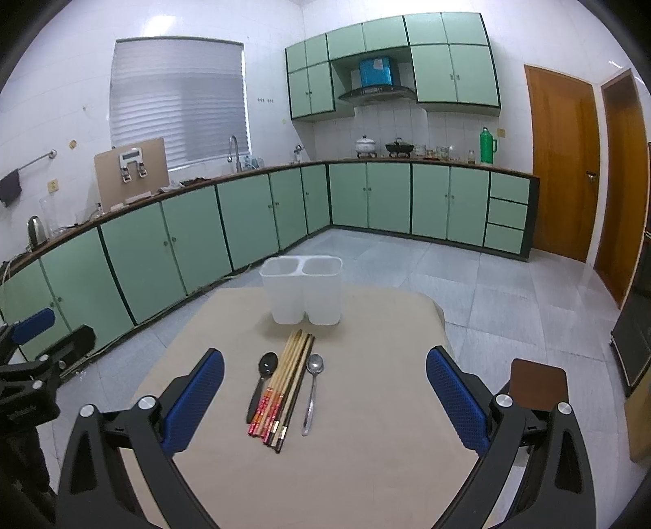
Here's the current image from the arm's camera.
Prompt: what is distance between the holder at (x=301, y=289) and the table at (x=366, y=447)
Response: about 0.29 meters

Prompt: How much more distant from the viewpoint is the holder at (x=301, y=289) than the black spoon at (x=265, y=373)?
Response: about 0.07 meters

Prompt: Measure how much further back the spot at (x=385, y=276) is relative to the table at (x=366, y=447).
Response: about 1.45 meters

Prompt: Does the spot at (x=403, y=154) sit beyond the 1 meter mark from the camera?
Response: yes

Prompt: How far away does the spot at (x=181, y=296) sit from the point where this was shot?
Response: about 1.52 meters

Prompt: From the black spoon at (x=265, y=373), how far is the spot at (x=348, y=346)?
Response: about 0.15 meters

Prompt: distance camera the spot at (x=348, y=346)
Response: about 0.43 meters

